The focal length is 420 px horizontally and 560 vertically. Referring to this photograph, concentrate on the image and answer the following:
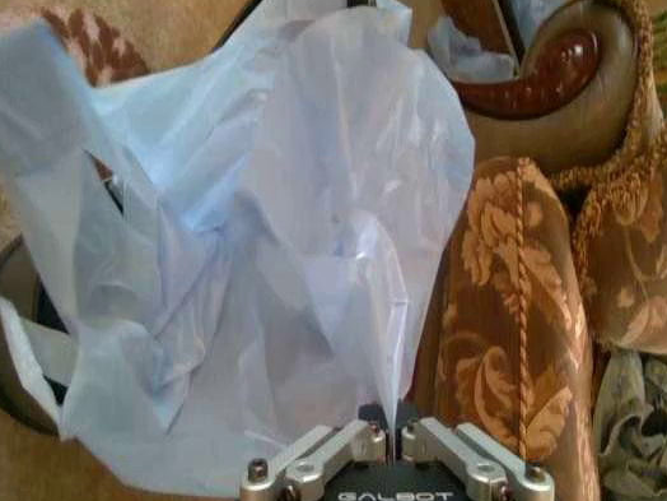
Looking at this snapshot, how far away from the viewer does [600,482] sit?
0.96 m

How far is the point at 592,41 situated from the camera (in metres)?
0.85

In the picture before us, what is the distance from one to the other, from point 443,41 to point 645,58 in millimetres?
688

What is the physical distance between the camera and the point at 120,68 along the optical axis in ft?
2.21

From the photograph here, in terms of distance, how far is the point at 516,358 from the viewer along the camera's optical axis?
673mm

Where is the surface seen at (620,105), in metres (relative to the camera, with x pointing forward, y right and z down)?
(0.794, 0.571, -0.217)

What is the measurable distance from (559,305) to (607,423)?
0.43m

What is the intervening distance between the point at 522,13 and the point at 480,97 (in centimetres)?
59.8

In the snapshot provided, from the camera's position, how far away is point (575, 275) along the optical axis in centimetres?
80.6

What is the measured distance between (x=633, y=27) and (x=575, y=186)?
0.26 metres

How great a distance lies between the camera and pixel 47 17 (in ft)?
1.98

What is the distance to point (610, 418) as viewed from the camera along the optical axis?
944 millimetres

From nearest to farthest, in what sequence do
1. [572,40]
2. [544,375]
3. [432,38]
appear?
[544,375] → [572,40] → [432,38]

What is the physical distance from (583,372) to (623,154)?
13.07 inches

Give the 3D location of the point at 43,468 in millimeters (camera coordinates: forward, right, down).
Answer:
(555, -379, 215)

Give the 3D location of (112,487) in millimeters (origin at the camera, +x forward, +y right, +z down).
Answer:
(606, -319, 258)

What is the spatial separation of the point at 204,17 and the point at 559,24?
745 millimetres

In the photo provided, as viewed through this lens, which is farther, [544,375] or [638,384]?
[638,384]

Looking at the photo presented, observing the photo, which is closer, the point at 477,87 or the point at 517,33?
the point at 477,87

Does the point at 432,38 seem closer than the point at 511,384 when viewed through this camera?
No

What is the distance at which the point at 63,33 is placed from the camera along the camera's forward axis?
622 millimetres

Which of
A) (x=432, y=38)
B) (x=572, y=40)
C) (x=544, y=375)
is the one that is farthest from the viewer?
(x=432, y=38)

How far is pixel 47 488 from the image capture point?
21.82 inches
